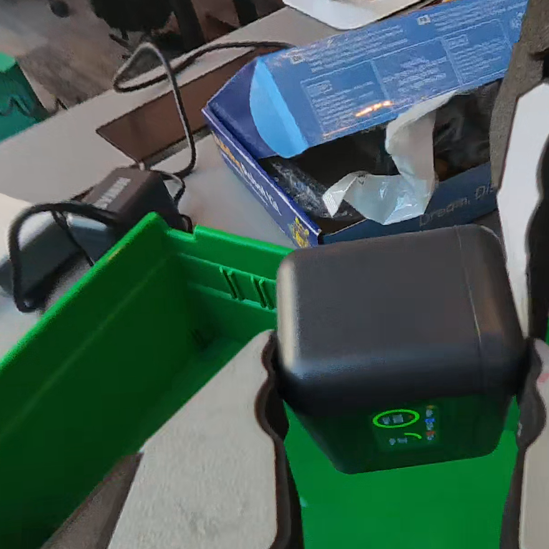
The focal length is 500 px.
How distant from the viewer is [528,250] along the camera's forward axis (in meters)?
0.162

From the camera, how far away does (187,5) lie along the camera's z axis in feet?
7.426

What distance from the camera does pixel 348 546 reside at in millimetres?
266

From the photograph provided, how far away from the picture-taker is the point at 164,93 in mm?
710

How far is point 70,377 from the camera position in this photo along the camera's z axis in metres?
0.322

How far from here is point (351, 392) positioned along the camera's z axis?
0.113 metres

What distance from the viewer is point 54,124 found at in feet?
2.307

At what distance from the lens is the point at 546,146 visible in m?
0.176
